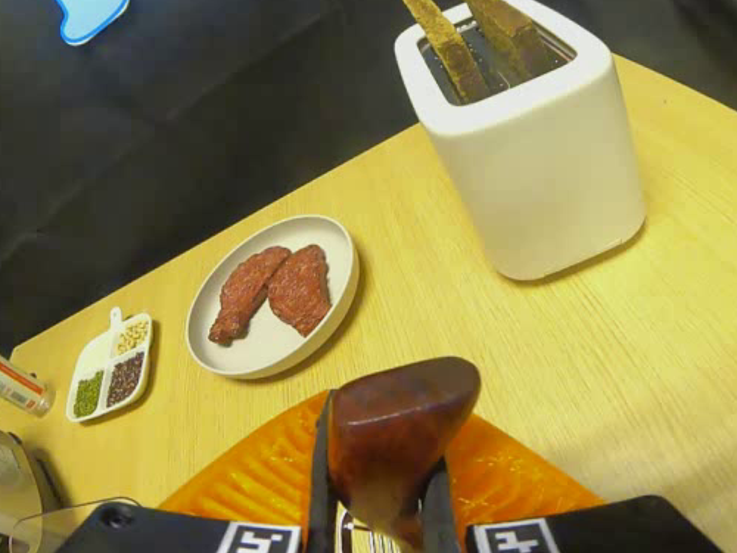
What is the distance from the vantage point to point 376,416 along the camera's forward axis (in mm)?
88

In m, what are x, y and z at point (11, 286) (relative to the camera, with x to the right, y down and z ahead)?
(-0.583, 0.049, 0.610)

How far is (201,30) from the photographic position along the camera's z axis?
1.566 feet

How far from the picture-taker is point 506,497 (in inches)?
3.70

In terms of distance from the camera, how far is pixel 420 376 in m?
0.10

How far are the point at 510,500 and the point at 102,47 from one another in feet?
2.15

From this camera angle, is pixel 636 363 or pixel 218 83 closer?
pixel 636 363

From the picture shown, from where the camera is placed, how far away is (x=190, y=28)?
0.47m

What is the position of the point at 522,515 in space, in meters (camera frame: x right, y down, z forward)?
(0.032, 0.061, 0.087)

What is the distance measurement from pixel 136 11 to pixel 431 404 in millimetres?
606

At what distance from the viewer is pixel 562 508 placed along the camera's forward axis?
3.43 inches

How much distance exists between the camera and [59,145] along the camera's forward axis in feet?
1.80

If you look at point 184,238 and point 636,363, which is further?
point 184,238

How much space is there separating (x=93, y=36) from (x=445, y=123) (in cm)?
52.8

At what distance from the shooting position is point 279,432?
4.81 inches

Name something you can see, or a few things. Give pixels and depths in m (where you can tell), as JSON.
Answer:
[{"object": "wooden spoon", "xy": [388, 435], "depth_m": 0.089}, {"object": "toaster", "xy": [537, 152]}, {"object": "plate", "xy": [271, 344]}]

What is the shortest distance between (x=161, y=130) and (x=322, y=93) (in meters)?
0.23

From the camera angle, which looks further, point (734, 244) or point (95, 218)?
point (95, 218)
